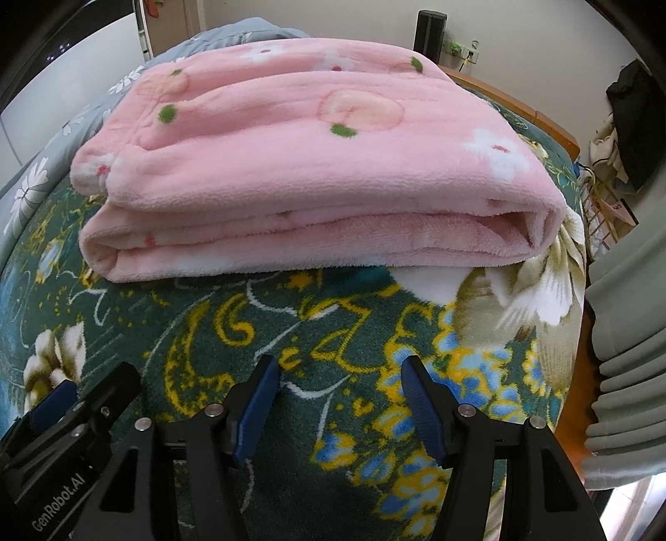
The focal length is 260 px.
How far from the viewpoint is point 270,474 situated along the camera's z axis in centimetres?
14.8

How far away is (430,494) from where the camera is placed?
14.2 centimetres

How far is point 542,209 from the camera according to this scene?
5.74 inches

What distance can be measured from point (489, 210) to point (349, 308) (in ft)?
0.47

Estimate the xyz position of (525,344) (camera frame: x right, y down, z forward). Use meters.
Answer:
(0.186, 0.053, 0.198)

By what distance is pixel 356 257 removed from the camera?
206mm

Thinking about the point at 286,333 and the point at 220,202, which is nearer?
the point at 220,202

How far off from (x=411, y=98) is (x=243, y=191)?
6.39 inches

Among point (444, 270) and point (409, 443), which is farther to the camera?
point (444, 270)

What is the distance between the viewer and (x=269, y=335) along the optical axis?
197mm

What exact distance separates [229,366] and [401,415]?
0.14 metres

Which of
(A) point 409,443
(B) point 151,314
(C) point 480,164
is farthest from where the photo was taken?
(B) point 151,314

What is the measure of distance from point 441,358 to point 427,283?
69mm

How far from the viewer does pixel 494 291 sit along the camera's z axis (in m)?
0.22

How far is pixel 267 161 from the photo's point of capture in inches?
5.59

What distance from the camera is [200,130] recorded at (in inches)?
6.11

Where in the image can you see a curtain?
(624, 333)

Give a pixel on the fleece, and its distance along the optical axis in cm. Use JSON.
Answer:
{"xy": [307, 167], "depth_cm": 13.9}

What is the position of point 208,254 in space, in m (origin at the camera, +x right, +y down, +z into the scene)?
(-0.107, -0.030, 0.193)
